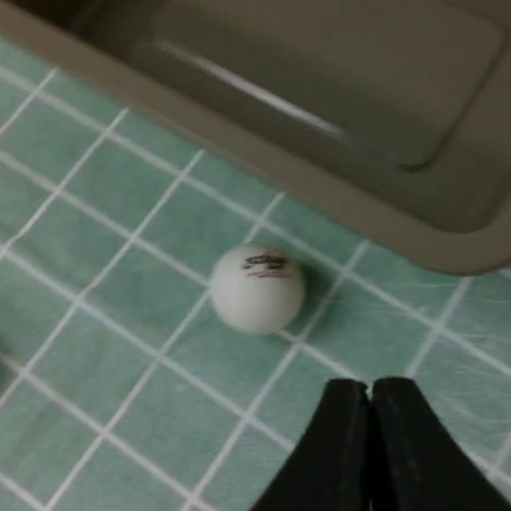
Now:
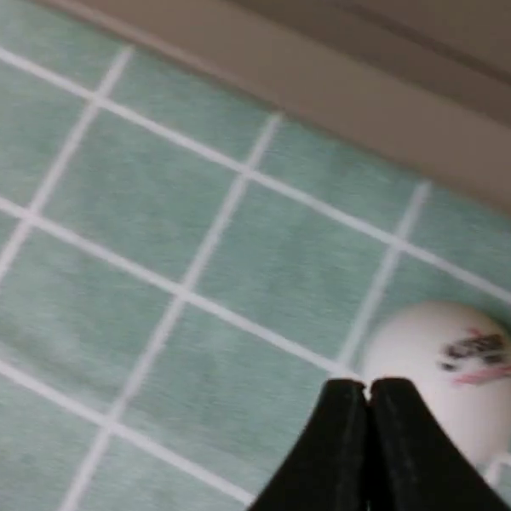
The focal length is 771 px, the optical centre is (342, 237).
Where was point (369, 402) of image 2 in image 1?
on the gripper
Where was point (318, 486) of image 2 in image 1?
on the gripper
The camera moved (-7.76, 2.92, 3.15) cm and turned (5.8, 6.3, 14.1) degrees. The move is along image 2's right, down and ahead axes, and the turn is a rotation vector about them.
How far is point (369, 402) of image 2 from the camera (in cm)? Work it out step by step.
Match in image 1: it moves with the camera, so can't triangulate
Depth by eye ≈ 10.7 cm
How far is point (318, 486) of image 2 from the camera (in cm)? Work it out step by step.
Match in image 1: it moves with the camera, so can't triangulate
Depth by eye ≈ 8.4 cm
